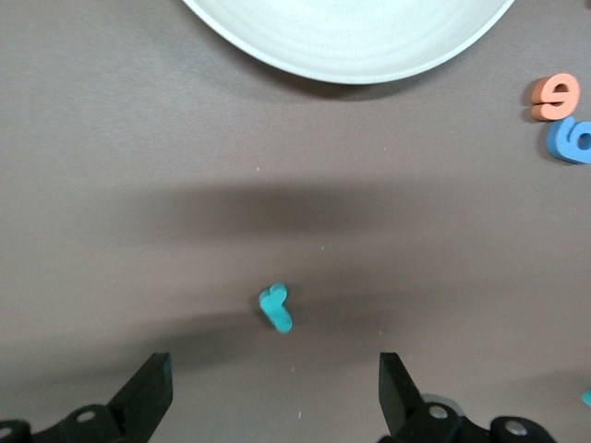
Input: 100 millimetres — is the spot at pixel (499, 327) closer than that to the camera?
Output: no
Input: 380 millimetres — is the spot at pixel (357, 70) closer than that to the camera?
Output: yes
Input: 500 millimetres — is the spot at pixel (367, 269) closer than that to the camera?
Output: yes
